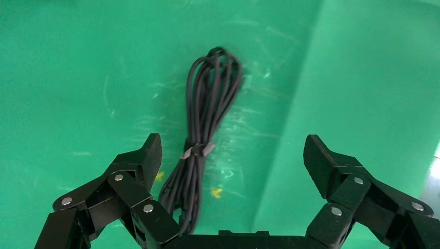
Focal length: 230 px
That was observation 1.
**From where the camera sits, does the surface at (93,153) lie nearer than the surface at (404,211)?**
No.

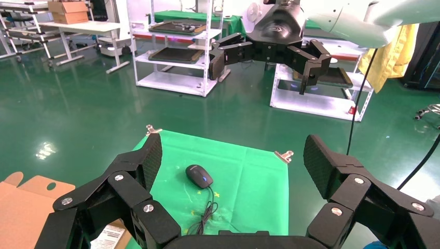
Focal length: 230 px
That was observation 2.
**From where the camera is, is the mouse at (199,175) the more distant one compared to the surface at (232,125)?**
No.

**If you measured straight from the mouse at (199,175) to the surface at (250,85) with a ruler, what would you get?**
110.8 inches.

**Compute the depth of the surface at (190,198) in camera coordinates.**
27.4 inches.

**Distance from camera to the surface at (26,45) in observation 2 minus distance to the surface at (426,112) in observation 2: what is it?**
60.4 inches.

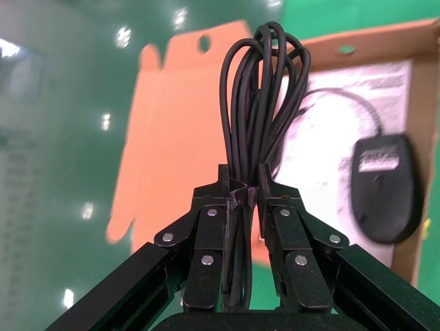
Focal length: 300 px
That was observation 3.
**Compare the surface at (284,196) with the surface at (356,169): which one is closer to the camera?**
The surface at (284,196).

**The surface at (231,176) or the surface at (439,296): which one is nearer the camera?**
The surface at (231,176).

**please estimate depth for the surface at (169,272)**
4.0 inches.

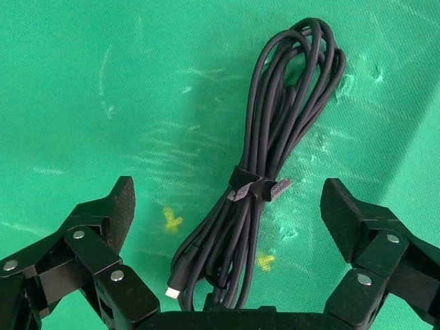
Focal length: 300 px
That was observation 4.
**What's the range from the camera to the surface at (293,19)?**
6.7 inches.

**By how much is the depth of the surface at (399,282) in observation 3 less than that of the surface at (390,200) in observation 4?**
3.8 inches.

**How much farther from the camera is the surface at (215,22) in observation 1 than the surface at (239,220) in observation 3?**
2.2 inches.

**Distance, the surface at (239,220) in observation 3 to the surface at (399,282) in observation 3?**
3.3 inches.

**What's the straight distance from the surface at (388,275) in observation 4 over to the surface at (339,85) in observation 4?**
4.6 inches.

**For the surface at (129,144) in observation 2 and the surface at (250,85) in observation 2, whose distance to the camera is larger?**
The surface at (250,85) in observation 2.

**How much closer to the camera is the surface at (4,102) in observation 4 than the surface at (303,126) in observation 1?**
1.7 inches.

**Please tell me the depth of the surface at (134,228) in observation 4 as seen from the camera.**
7.3 inches.

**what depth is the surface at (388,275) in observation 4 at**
3.4 inches.

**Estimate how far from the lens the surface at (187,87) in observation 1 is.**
8.1 inches.

